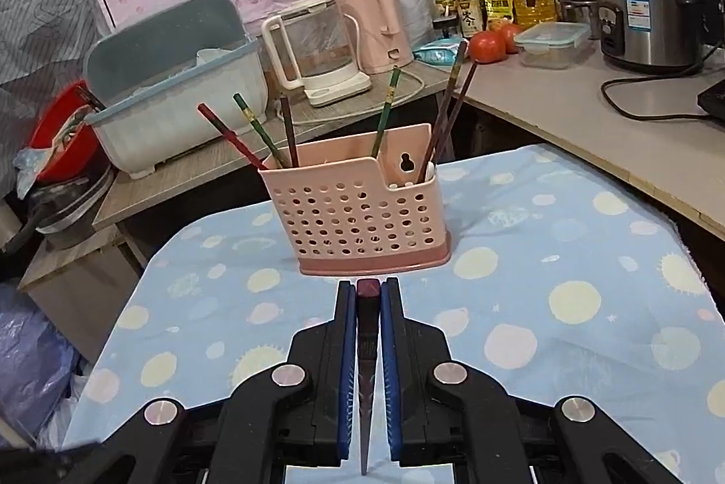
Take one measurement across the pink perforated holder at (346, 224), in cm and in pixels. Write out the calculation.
Real size ~ 18.4 cm
Edges: (281, 219), (440, 193)
Size in pixels = sqrt((440 - 281)**2 + (219 - 193)**2) = 161 px
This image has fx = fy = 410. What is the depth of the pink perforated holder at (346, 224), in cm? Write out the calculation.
Depth = focal length * real size / size in pixels = 410 * 18.4 / 161 = 46.9 cm
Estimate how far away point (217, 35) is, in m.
0.917
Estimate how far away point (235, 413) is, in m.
0.066
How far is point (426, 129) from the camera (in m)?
0.439
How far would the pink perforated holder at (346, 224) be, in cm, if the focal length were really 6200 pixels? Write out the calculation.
Depth = focal length * real size / size in pixels = 6200 * 18.4 / 161 = 708.6 cm
